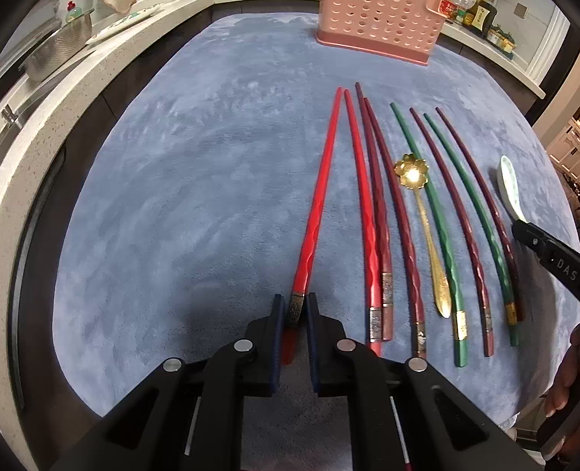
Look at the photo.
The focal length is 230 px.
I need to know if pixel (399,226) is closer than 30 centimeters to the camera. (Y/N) Y
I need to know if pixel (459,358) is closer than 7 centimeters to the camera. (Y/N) N
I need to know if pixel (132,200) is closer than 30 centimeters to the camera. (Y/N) Y
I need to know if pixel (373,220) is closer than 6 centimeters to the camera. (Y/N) N
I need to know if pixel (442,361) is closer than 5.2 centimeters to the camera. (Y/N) N
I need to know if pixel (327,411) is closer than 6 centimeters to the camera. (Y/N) N
